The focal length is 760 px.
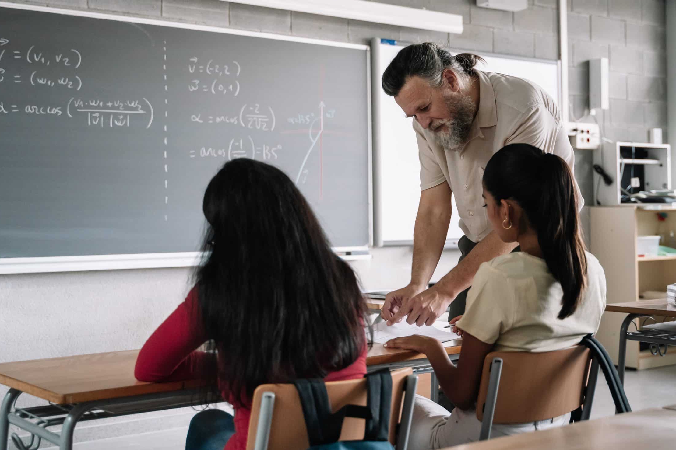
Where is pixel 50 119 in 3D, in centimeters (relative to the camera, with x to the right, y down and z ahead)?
(-126, -46, 330)

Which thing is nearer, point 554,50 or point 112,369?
point 112,369

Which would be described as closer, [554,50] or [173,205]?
[173,205]

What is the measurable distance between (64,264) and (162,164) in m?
0.64

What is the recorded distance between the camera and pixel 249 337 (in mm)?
1362

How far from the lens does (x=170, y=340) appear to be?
148cm

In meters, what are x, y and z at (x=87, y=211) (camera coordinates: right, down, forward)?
(-1.12, -0.06, 3.40)

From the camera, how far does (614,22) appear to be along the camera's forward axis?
5450 mm

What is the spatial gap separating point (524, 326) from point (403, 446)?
0.41 meters

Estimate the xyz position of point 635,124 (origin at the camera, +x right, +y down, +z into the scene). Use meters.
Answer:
(2.20, -0.74, 5.56)

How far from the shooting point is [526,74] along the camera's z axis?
192 inches

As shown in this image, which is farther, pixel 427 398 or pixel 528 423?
pixel 427 398

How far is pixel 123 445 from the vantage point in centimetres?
340

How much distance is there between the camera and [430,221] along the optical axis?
2503 mm

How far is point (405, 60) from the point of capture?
2204 mm

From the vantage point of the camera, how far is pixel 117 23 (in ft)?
11.4

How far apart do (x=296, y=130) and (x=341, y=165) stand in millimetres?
339

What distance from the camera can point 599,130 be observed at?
207 inches

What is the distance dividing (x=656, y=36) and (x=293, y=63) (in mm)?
3241

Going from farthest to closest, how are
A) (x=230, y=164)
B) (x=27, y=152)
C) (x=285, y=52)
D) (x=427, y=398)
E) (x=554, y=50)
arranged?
(x=554, y=50)
(x=285, y=52)
(x=27, y=152)
(x=427, y=398)
(x=230, y=164)

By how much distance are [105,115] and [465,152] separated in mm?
1838

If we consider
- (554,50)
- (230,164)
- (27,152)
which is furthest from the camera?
(554,50)

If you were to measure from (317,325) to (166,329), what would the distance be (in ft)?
1.01
